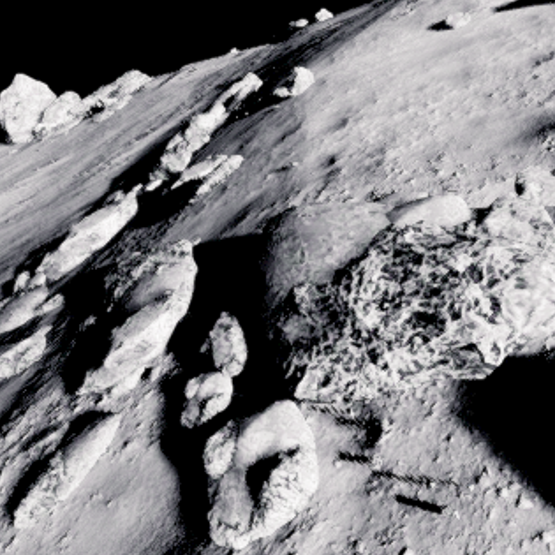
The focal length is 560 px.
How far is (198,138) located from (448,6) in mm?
6507

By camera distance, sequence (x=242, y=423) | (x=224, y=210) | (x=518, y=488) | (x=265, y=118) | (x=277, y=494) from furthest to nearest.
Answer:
1. (x=265, y=118)
2. (x=224, y=210)
3. (x=242, y=423)
4. (x=277, y=494)
5. (x=518, y=488)

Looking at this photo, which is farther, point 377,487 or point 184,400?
point 184,400

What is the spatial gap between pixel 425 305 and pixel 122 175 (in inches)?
542

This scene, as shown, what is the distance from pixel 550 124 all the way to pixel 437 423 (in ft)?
14.8

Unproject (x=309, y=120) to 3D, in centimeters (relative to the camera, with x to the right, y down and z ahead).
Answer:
(54, -261, 927)

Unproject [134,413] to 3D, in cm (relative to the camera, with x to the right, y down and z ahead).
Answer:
(-130, 124, 529)

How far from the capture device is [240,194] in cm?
818

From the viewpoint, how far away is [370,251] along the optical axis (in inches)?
175

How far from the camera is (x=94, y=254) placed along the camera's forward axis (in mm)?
9666

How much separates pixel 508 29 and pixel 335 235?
25.6 feet

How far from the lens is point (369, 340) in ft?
13.1

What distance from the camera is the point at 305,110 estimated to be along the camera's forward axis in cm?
987

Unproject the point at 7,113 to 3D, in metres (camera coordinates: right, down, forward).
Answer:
(-14.26, -8.77, 30.65)

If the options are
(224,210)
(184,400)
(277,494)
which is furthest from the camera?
(224,210)

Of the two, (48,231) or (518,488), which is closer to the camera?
(518,488)

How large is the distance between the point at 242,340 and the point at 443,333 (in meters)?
1.94

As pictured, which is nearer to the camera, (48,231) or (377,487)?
(377,487)

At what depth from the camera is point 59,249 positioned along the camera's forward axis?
382 inches

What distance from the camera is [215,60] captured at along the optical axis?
81.4ft

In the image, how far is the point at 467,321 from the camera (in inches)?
142

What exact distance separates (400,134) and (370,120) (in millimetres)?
889

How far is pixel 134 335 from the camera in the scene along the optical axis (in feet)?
18.3
